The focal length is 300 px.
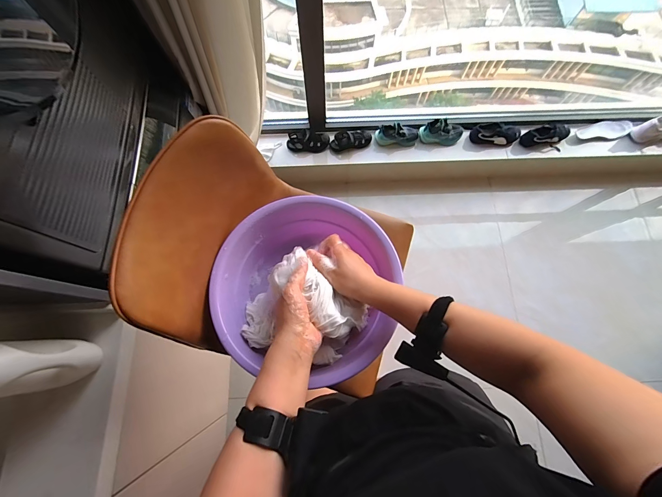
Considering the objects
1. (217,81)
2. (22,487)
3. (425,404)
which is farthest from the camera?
(217,81)

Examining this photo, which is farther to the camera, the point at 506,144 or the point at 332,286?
the point at 506,144

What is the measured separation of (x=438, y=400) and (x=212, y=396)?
819 mm

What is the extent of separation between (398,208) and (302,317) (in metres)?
1.158

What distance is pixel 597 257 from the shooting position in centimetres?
143.4

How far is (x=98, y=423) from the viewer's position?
1.828 ft

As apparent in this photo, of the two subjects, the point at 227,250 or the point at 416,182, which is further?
the point at 416,182

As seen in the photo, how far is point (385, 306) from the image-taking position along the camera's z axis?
1.418 feet

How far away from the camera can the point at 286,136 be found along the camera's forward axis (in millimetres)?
1364

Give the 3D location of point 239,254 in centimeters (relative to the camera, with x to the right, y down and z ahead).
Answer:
(-17.2, 1.2, 56.0)

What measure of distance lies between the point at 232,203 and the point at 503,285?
4.283 feet

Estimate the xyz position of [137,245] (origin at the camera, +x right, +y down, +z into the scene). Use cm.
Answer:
(-24.4, -0.4, 37.7)

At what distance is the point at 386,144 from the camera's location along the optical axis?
1.402 m

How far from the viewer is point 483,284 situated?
135.4cm

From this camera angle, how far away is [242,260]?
1.865 feet

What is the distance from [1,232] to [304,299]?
0.424 metres

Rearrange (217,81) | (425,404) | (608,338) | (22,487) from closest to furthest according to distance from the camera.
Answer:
(425,404)
(22,487)
(217,81)
(608,338)

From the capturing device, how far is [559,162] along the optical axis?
1.471 meters

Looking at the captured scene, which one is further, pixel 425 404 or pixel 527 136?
pixel 527 136

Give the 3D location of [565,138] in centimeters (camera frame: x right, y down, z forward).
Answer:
(106.3, -50.0, 135.8)

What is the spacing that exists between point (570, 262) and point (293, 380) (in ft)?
5.324

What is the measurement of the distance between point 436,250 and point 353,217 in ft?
3.120

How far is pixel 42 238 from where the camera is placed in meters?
0.457
